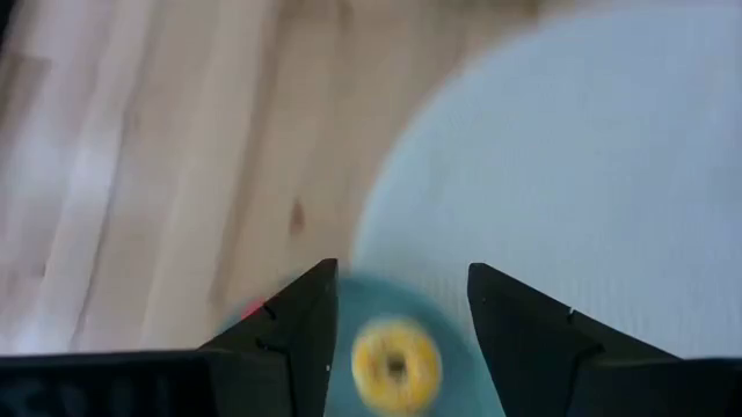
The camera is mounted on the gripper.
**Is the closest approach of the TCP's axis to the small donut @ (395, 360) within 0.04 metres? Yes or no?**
No.

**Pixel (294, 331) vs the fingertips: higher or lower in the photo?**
Lower.

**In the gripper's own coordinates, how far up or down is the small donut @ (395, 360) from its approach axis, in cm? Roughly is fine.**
Down by 9 centimetres.

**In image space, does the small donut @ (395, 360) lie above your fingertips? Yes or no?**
No.

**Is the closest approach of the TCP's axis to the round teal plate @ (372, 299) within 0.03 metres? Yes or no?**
No.

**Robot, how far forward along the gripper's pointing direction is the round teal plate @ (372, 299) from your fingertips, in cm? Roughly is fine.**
10 centimetres.

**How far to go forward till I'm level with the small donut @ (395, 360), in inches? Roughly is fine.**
3 inches.

